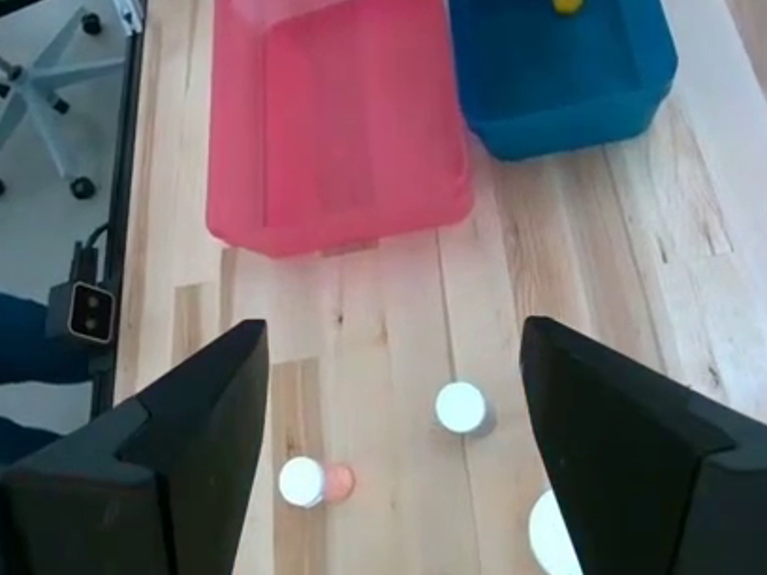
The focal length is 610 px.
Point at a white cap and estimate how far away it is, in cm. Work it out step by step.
Pixel: (301, 474)
Opposite edges: (301, 457), (301, 506)
Size in the image = 506 − 457 = 49 px
True size ≈ 2.6 cm
Distance from the camera = focal length × true size / size in the image = 610 × 2.6 / 49 = 32.4 cm
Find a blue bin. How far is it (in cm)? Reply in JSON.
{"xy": [564, 76], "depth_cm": 44.6}
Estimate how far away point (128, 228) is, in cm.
55.4
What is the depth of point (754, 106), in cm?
38.8
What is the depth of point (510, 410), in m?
0.378
